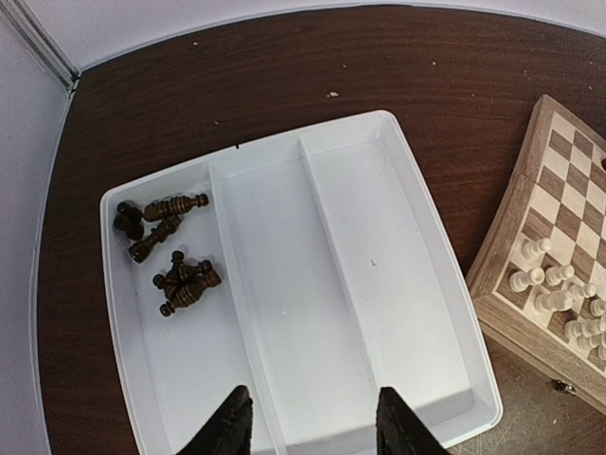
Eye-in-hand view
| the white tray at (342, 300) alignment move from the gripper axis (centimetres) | right 2.2, down 6.2 |
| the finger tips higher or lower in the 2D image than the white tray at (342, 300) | lower |
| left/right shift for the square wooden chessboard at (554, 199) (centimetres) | right 22.9 |
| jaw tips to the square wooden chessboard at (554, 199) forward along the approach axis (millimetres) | 175 |
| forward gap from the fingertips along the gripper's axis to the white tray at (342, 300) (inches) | 5.6 |
